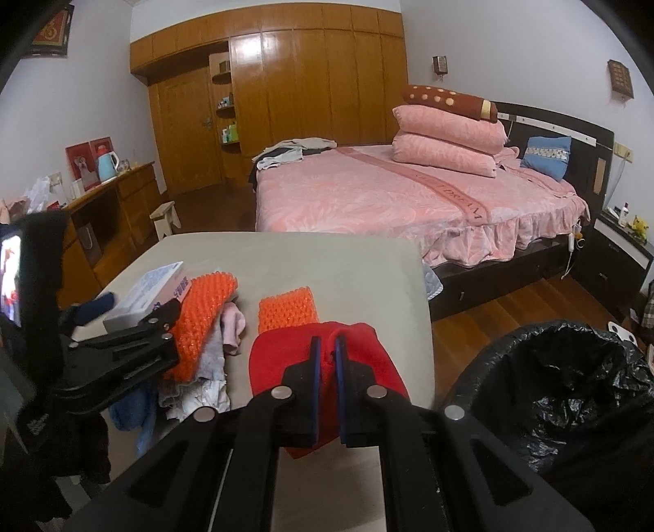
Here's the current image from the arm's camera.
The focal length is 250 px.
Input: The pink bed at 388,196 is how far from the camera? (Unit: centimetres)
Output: 78.7 centimetres
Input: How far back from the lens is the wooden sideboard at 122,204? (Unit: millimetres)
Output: 1335 millimetres
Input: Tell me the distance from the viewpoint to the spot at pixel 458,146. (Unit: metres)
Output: 1.044 metres
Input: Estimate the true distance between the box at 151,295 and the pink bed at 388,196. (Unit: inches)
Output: 30.1 inches
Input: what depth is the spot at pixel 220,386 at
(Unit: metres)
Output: 0.180 metres
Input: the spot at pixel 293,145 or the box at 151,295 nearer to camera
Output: the box at 151,295
